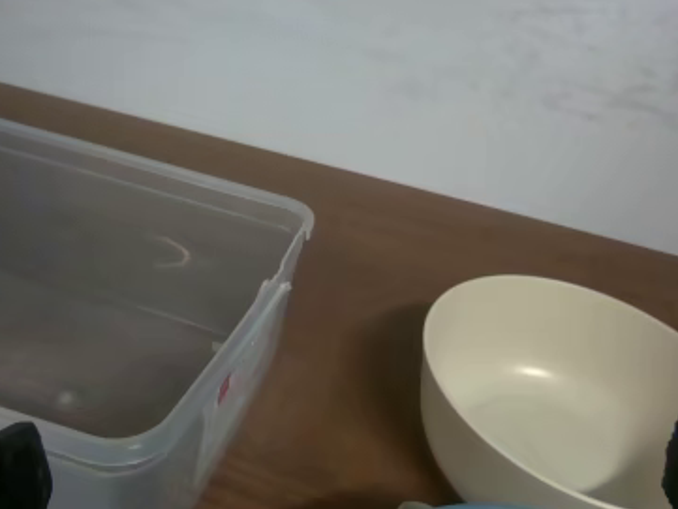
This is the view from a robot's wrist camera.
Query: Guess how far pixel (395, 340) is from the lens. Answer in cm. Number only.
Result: 41.2
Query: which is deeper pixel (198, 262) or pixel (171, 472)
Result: pixel (198, 262)
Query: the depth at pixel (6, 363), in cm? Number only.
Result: 33.1
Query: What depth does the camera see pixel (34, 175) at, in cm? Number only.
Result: 35.1
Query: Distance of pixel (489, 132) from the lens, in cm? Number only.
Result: 58.5
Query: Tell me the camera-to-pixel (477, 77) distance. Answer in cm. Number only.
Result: 56.3
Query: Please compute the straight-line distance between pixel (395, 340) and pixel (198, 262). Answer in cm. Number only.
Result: 14.3
